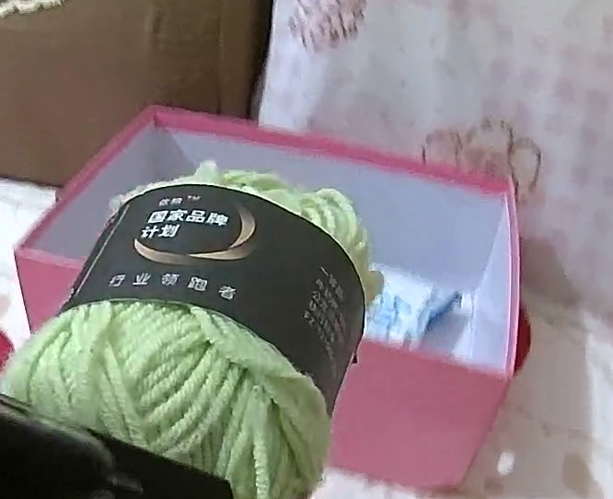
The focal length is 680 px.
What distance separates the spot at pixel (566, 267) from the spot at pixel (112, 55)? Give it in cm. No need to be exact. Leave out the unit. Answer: 39
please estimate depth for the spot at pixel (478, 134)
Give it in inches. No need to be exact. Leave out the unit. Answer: 20
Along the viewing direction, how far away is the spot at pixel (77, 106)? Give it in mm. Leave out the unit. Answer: 547
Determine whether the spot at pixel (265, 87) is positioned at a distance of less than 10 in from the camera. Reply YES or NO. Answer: NO
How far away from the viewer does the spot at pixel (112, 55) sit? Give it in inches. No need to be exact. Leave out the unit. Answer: 21
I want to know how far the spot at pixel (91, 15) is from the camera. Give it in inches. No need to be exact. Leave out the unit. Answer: 20
